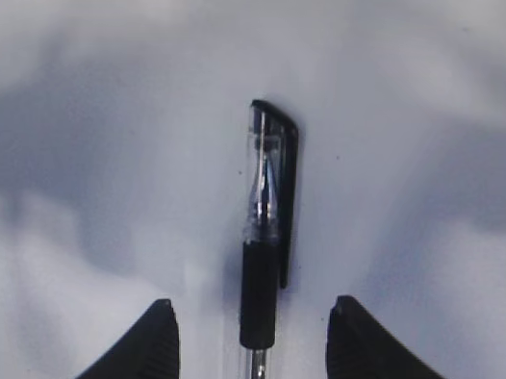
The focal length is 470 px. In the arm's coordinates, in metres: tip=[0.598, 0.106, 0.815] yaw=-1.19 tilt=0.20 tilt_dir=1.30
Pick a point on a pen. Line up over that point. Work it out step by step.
Pen: at (261, 269)
Spot straight below the gripper: (254, 294)
Gap right in the picture ≈ 0.002 m
Gap up in the picture ≈ 0.007 m
Picture right, in the arm's axes = (cos(yaw), sin(yaw)) = (cos(-1.19), sin(-1.19)) = (0.372, -0.928)
Picture up, in the arm's axes = (-sin(yaw), cos(yaw)) = (0.928, 0.372)
Move = gap right × picture right + gap up × picture up = 0.002 × (0.372, -0.928) + 0.007 × (0.928, 0.372) = (0.007, 0.001) m
Target = tip + move = (0.598, 0.106) + (0.007, 0.001) = (0.605, 0.107) m
Distance to move = √(0.007² + 0.001²) = 0.007 m
Lined up to begin with (within 0.02 m)? 0.007 < 0.02, so yes
